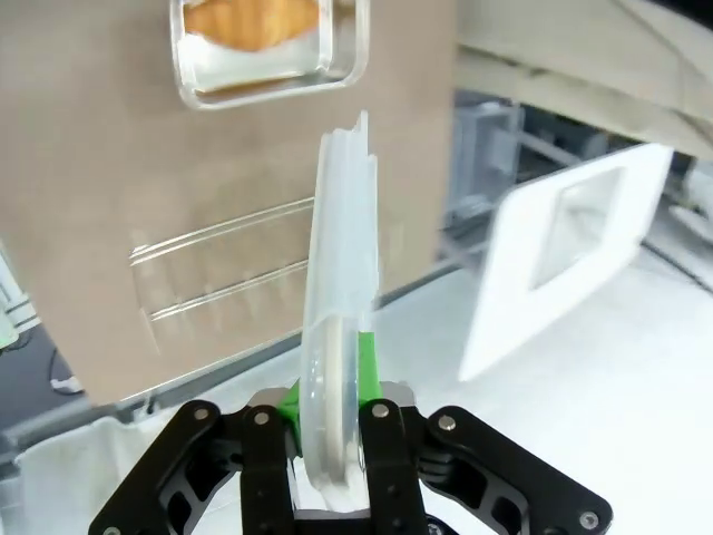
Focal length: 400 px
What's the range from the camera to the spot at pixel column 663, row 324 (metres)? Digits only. 1.870
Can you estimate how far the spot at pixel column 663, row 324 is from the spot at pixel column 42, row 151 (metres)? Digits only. 2.644
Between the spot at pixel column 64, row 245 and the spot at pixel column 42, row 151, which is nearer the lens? spot at pixel column 42, row 151
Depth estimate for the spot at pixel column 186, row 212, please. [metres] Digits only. 0.426
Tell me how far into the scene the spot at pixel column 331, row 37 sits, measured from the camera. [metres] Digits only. 0.401
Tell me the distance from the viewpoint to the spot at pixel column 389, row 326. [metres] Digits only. 1.970
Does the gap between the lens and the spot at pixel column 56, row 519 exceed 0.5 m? yes
